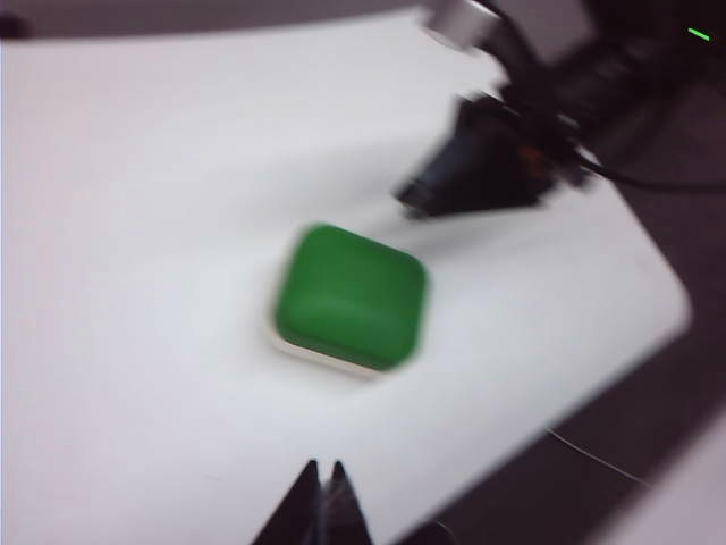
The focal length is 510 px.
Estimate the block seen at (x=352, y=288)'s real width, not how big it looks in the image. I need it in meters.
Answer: about 0.095 meters
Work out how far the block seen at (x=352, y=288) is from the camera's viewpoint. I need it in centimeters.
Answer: about 33.5 centimeters
